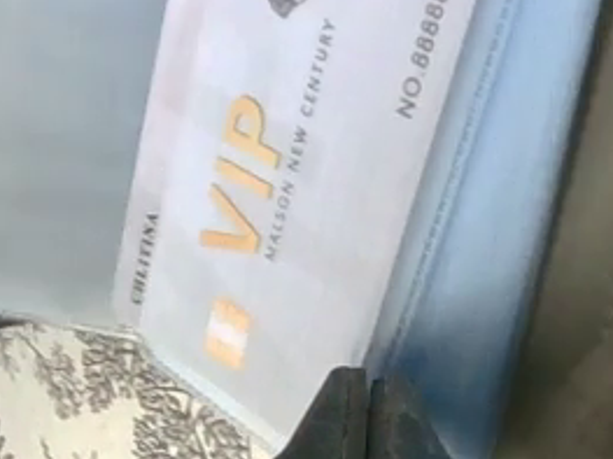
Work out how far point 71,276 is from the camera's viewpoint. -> Roughly 17.8 cm.
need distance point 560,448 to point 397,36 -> Roughly 5.9 cm.
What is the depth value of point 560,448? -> Roughly 13.1 cm.
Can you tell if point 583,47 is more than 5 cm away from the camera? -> Yep.
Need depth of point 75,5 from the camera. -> Roughly 16.4 cm.
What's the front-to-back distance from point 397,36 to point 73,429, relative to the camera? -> Roughly 10.8 cm.
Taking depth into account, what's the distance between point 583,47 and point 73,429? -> Roughly 16.6 cm.
